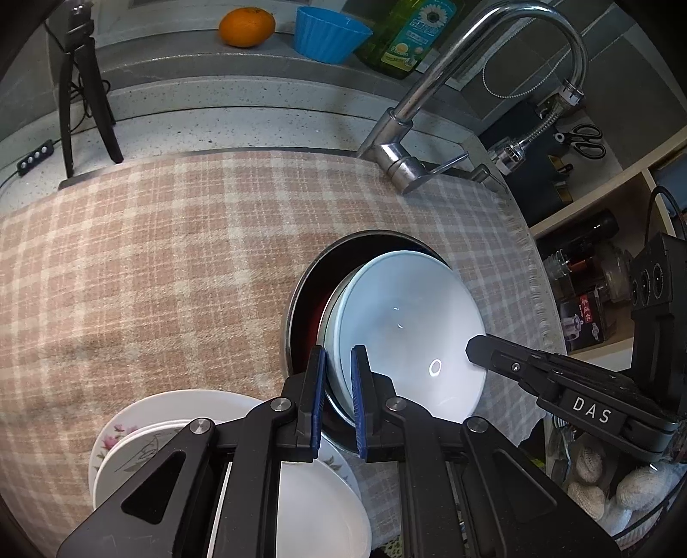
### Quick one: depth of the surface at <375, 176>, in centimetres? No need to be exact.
About 30 centimetres

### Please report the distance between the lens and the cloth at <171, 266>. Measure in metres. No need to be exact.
About 0.17 metres

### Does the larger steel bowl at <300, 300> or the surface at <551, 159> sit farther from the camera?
The surface at <551, 159>

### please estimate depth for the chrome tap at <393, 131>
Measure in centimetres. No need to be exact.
About 26 centimetres

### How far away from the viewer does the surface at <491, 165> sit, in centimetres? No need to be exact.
About 47 centimetres

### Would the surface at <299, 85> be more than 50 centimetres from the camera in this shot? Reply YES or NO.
NO

